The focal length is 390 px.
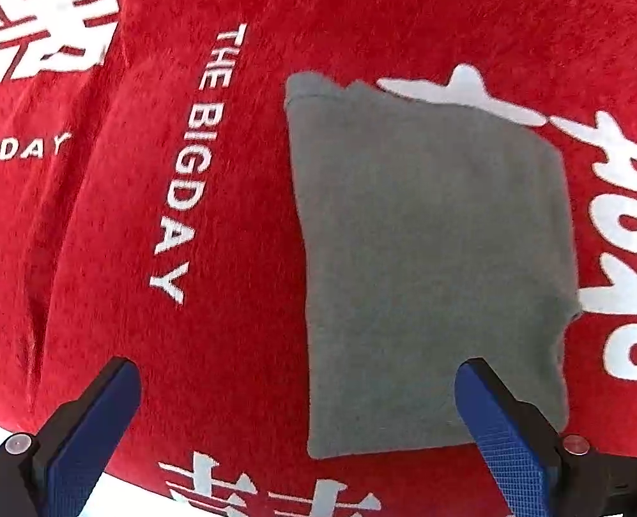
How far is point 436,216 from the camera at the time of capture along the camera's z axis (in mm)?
283

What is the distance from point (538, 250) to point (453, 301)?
88 millimetres

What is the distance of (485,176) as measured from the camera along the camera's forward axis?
0.294 meters

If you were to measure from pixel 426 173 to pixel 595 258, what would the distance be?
0.210 metres

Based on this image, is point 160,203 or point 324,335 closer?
point 324,335

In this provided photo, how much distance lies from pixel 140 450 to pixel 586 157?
55.0 cm

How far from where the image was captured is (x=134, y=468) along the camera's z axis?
1.044 ft

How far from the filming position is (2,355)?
320 mm

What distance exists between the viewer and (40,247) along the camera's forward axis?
340mm

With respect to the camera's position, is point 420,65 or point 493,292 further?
point 420,65

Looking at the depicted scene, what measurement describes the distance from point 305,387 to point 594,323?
28.2cm

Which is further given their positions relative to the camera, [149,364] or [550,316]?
[149,364]

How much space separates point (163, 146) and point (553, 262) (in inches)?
14.58

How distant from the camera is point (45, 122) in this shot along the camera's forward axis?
0.372 metres

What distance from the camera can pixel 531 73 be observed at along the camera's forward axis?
0.365 meters

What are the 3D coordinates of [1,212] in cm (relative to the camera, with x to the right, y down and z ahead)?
(-35.8, -5.0, 33.9)

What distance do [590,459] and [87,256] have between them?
0.400 m

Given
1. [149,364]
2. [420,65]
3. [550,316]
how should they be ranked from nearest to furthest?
[550,316] → [149,364] → [420,65]

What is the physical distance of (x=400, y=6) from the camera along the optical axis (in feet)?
1.083

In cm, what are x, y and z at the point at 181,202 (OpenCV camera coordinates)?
(-12.3, -5.1, 33.8)

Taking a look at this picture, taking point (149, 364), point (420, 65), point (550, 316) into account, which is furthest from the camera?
point (420, 65)

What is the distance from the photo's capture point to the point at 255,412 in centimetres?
30.5

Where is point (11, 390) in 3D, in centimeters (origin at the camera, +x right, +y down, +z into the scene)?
(-33.7, 15.0, 32.2)
